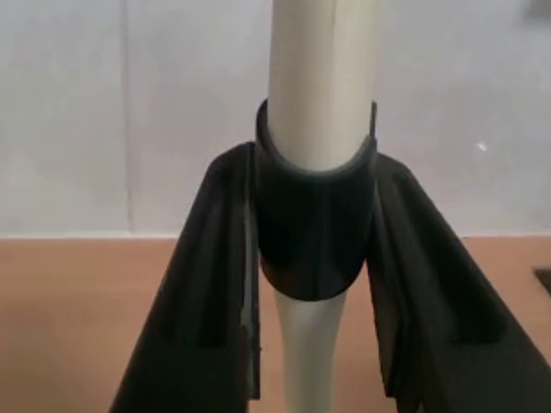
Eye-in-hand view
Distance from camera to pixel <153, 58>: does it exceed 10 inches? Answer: Yep.
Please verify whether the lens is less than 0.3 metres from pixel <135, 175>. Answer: Nope.
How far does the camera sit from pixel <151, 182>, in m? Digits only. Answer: 0.661
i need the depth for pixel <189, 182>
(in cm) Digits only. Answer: 66.7
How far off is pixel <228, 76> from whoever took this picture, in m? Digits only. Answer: 0.598
